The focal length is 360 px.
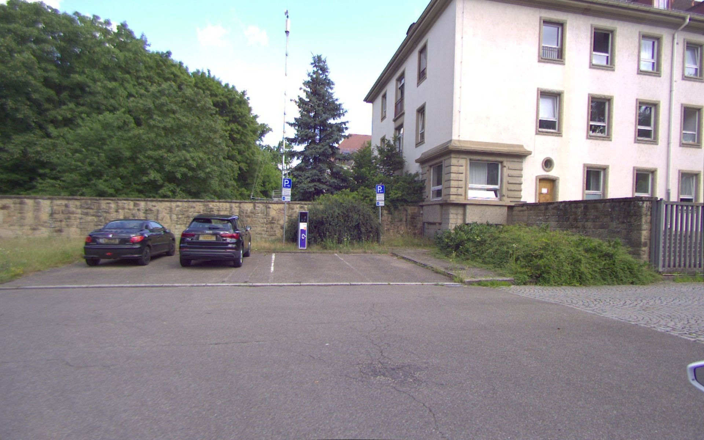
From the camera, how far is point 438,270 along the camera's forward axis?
11.2 m

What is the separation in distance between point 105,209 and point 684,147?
30.6 m

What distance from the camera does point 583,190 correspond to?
19.0m

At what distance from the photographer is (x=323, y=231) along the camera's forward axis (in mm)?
16832

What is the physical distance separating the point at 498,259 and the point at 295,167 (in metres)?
13.1

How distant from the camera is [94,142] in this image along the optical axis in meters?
25.3

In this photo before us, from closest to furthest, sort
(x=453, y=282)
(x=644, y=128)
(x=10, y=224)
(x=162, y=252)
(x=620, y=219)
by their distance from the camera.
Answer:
(x=453, y=282)
(x=620, y=219)
(x=162, y=252)
(x=10, y=224)
(x=644, y=128)

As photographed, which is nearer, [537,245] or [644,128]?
[537,245]

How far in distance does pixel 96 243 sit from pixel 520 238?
12.8 m

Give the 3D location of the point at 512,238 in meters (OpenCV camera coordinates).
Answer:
(5.13, 0.50, 11.75)

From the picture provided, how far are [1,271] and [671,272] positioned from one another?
18.6 meters

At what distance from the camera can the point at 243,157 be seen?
1826 inches

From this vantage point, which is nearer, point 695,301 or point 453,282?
point 695,301

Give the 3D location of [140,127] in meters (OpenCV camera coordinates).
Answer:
(-15.59, -6.65, 26.28)

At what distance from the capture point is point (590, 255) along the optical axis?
1055 centimetres

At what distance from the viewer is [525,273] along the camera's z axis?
400 inches

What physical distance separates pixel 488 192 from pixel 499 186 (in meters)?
0.71

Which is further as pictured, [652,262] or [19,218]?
[19,218]

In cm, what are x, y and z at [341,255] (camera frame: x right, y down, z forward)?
(-52, 124, 1422)

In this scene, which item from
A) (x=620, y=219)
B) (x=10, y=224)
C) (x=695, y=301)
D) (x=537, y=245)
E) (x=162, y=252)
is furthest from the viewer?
(x=10, y=224)

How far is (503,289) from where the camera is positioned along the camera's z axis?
865 centimetres

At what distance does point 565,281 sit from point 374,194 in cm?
983

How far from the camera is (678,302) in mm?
7143
